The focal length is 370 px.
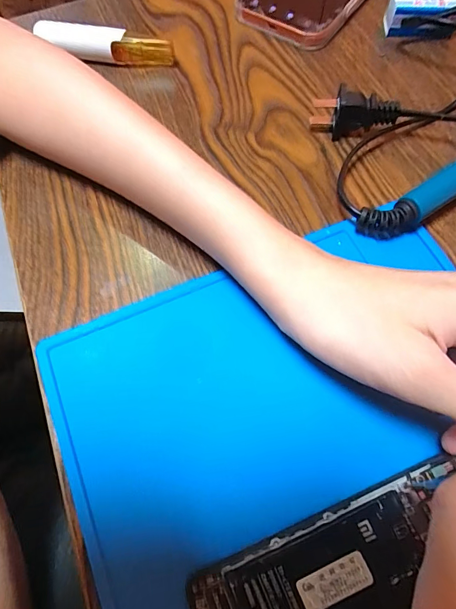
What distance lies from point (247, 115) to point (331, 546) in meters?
0.257

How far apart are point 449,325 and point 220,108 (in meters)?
0.211

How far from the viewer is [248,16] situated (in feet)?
0.971

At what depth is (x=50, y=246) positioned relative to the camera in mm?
225

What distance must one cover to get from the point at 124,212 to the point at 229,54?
0.155 meters

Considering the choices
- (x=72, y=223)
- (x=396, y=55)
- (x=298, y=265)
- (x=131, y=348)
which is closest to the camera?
(x=298, y=265)

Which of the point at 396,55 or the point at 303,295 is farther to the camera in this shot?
the point at 396,55

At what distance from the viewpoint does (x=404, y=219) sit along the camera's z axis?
0.212 m

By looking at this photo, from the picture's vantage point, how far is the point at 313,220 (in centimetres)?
23.8

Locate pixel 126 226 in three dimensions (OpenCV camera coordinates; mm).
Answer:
(-63, -48, 230)

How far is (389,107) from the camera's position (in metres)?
0.237

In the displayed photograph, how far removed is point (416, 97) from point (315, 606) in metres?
0.311

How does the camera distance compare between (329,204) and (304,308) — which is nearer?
(304,308)

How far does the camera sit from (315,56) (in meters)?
0.293

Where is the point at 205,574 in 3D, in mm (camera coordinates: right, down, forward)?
(-10, 115, 156)

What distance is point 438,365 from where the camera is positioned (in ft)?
0.450

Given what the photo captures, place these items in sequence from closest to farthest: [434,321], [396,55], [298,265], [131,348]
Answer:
[434,321]
[298,265]
[131,348]
[396,55]

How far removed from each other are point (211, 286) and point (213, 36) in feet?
0.703

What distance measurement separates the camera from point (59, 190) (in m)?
0.242

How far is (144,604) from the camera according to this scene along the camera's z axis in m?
0.153

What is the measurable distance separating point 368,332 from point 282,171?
0.461 feet

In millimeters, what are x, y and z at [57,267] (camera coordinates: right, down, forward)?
(-102, -22, 220)
